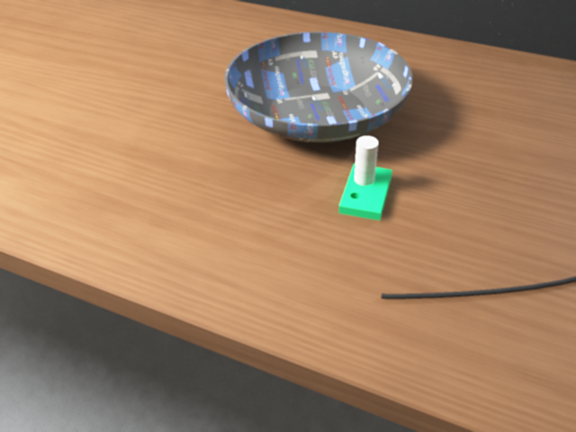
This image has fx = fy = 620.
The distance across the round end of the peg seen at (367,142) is 1.9 centimetres.
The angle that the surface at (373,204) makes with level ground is 0°.
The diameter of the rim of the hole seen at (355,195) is 1.0 centimetres.
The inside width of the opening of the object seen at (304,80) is 19.2 centimetres.
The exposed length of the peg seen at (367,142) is 4.3 centimetres.
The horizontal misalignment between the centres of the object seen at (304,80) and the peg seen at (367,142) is 13.3 centimetres.
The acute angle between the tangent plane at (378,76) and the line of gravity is 49°.
